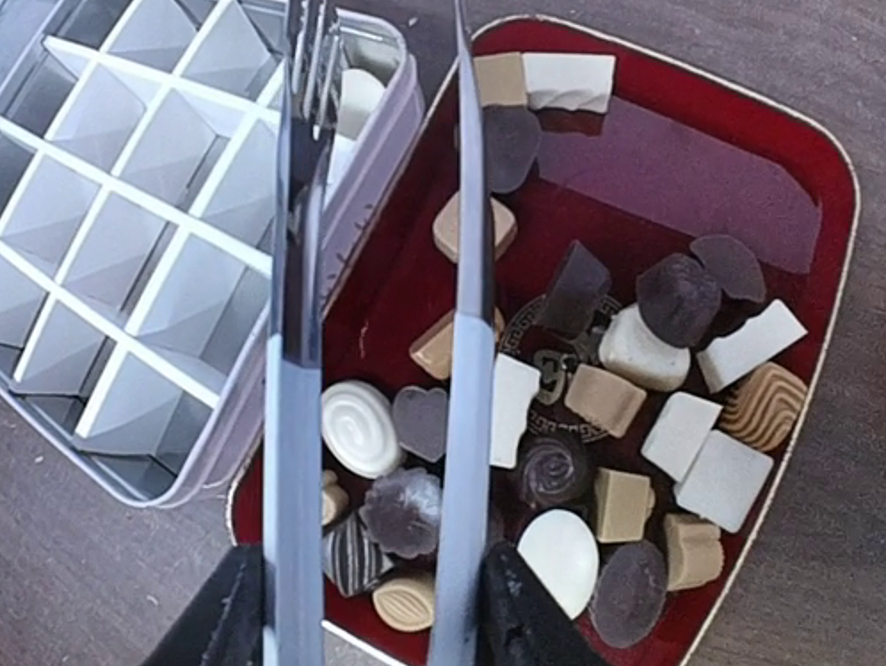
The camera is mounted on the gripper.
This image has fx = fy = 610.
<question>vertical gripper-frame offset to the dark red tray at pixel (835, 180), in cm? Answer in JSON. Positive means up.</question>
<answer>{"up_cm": 3.8}</answer>
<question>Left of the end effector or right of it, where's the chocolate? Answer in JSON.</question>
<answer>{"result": "right"}</answer>
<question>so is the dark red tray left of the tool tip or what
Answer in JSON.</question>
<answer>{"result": false}</answer>
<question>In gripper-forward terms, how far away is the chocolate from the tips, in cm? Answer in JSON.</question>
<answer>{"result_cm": 7.5}</answer>
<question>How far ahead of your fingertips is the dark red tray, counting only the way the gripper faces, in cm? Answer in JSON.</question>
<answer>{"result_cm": 11.3}</answer>
